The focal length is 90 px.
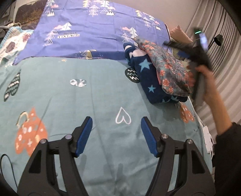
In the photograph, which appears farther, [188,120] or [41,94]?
[188,120]

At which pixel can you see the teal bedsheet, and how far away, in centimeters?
(84,99), 23.4 centimeters

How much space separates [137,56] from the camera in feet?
1.20

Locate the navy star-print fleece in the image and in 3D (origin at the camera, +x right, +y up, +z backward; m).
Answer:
(148,81), at (0.113, 0.049, -0.311)

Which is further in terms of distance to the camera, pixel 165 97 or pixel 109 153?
pixel 165 97

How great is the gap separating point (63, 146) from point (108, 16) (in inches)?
40.18

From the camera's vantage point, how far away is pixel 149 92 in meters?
0.31

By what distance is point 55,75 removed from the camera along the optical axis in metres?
0.27

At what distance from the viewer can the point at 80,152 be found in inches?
2.67

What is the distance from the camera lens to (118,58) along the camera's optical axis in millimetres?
581

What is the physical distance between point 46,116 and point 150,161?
272 millimetres

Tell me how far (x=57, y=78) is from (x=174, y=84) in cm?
37.8

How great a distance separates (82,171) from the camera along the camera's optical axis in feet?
0.41

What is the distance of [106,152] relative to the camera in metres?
0.17

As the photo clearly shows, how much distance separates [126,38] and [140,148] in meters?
0.78

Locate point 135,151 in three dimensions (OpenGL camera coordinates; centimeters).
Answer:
(4.4, -13.0, -18.3)

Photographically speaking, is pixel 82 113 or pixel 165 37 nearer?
pixel 82 113

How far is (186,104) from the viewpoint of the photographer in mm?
434

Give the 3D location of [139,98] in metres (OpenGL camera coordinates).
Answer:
(0.076, -0.008, -0.304)
